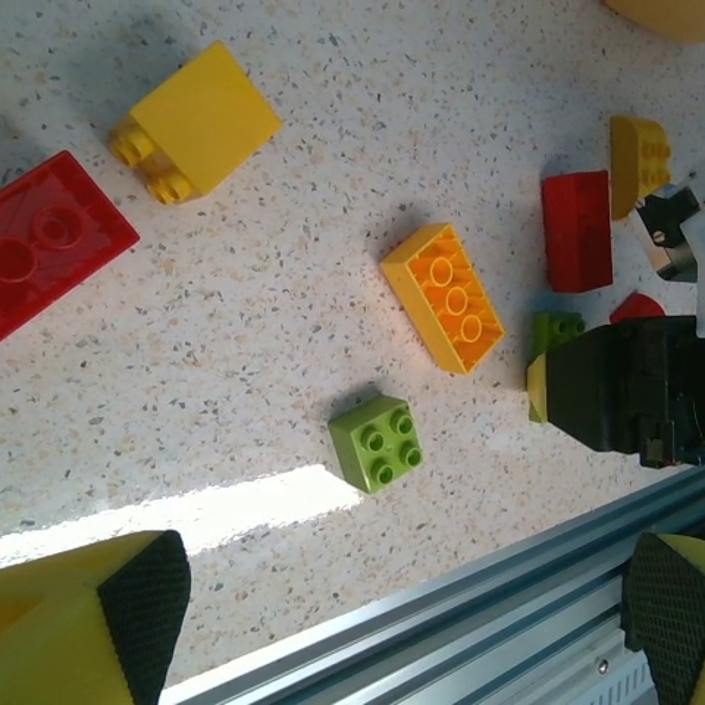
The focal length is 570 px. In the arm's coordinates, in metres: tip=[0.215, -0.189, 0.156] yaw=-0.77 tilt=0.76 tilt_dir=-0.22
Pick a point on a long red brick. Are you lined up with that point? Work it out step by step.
Long red brick: at (19, 279)
Where the gripper would land, going straight down: (158, 412)
Offset right in the picture ≈ -0.042 m
Offset up in the picture ≈ 0.048 m
Picture right, in the arm's axes = (cos(yaw), sin(yaw)) = (cos(-0.77), sin(-0.77)) = (0.718, -0.696)
Picture up, in the arm's axes = (-sin(yaw), cos(yaw)) = (0.696, 0.718)
Move = offset right * picture right + offset up * picture up = -0.042 * (0.718, -0.696) + 0.048 * (0.696, 0.718) = (0.003, 0.064) m
Target = tip + move = (0.215, -0.189) + (0.003, 0.064) = (0.218, -0.125) m
Length of the move = sqrt(0.003^2 + 0.064^2) = 0.064 m
Lined up (within 0.02 m)? 0.064 >= 0.02, so no
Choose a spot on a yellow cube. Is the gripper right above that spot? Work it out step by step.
Yellow cube: at (203, 118)
Where the gripper would land, going straight down: (158, 412)
Offset right in the picture ≈ 0.009 m
Offset up in the picture ≈ 0.097 m
Picture right, in the arm's axes = (cos(yaw), sin(yaw)) = (cos(-0.77), sin(-0.77)) = (0.718, -0.696)
Picture up, in the arm's axes = (-sin(yaw), cos(yaw)) = (0.696, 0.718)
Move = offset right * picture right + offset up * picture up = 0.009 * (0.718, -0.696) + 0.097 * (0.696, 0.718) = (0.074, 0.063) m
Target = tip + move = (0.215, -0.189) + (0.074, 0.063) = (0.289, -0.126) m
Length of the move = sqrt(0.074^2 + 0.063^2) = 0.097 m
Lined up (within 0.02 m)? 0.097 >= 0.02, so no
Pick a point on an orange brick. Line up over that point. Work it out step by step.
Orange brick: at (444, 298)
Where the gripper would land, going straight down: (158, 412)
Offset right in the picture ≈ 0.117 m
Offset up in the picture ≈ 0.040 m
Picture right, in the arm's axes = (cos(yaw), sin(yaw)) = (cos(-0.77), sin(-0.77)) = (0.718, -0.696)
Picture up, in the arm's axes = (-sin(yaw), cos(yaw)) = (0.696, 0.718)
Move = offset right * picture right + offset up * picture up = 0.117 * (0.718, -0.696) + 0.040 * (0.696, 0.718) = (0.112, -0.053) m
Target = tip + move = (0.215, -0.189) + (0.112, -0.053) = (0.327, -0.242) m
Length of the move = sqrt(0.112^2 + (-0.053)^2) = 0.124 m
Already lined up (within 0.02 m)? 0.124 >= 0.02, so no
